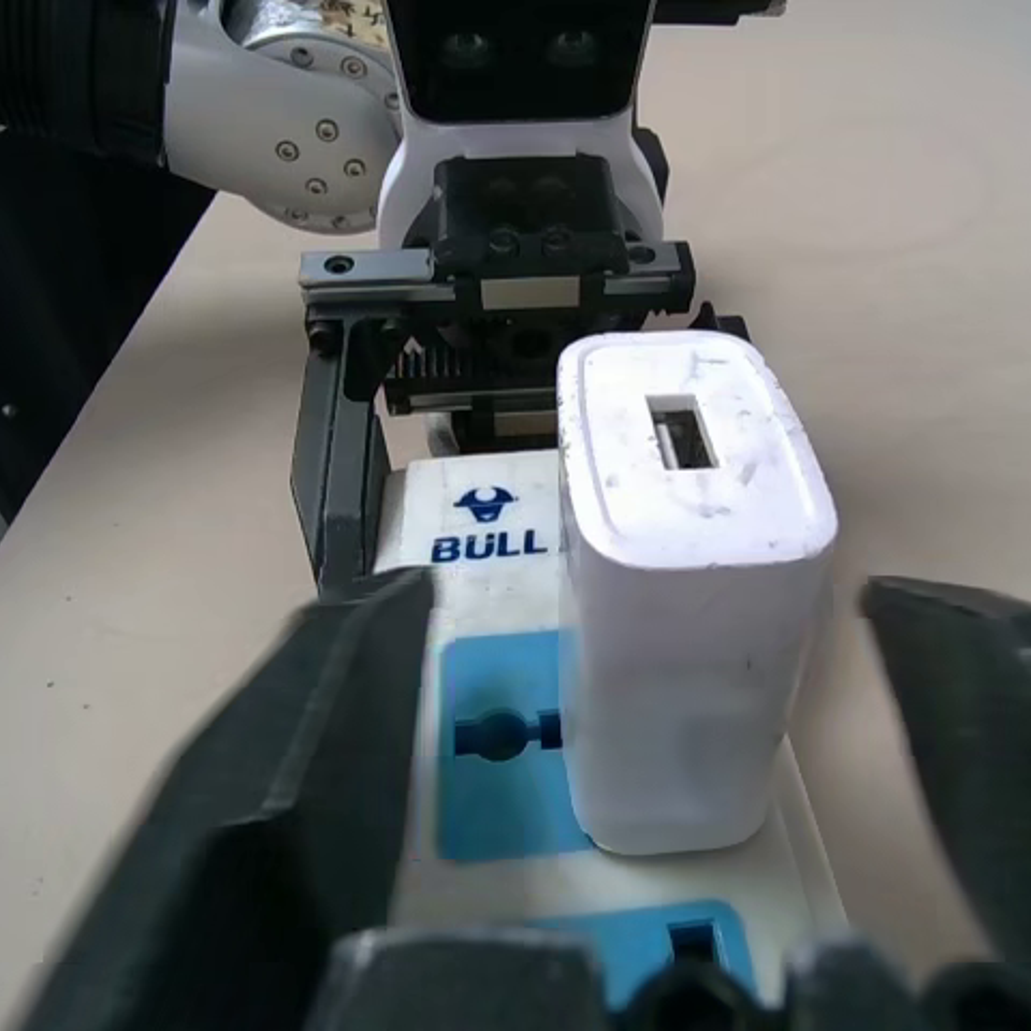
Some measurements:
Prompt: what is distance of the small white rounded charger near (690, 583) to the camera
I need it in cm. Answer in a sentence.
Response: The small white rounded charger near (690, 583) lies at roughly 9 centimetres from the camera.

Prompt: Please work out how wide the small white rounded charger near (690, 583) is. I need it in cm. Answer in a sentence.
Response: The real width of the small white rounded charger near (690, 583) is roughly 3 centimetres.

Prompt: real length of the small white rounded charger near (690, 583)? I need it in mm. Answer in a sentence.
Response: Judging from the image, the small white rounded charger near (690, 583) is about 68 millimetres long.

